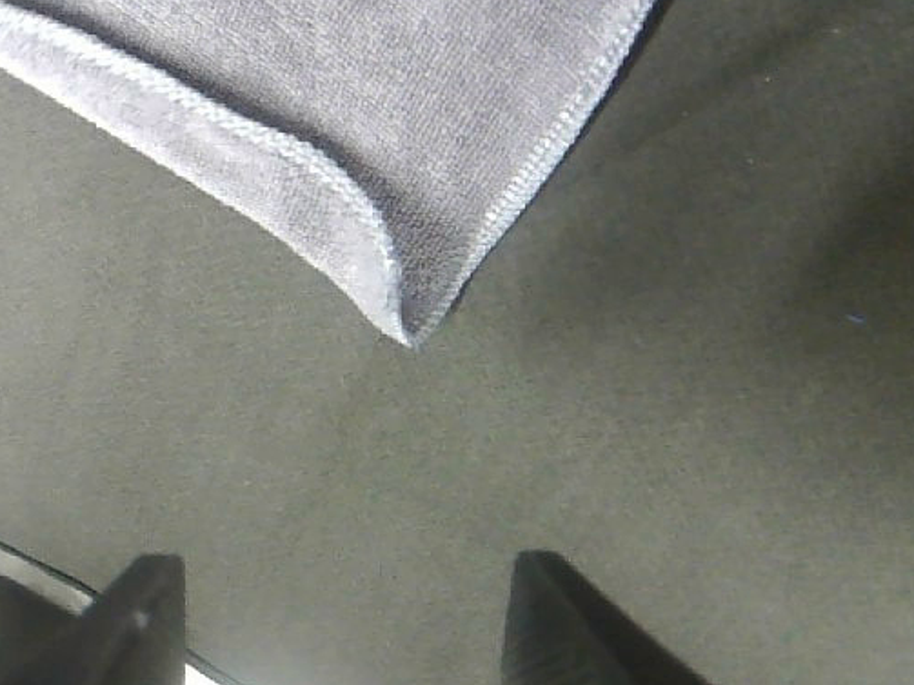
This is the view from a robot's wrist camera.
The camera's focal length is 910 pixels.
Q1. Work out how much the end effector should move sideways and vertically to point at the cloth seen at (382, 120).
A1. Right: 10 mm, up: 56 mm.

Q2. How far should the end effector advance along its axis to be level with the cloth seen at (382, 120)?
A2. 100 mm.

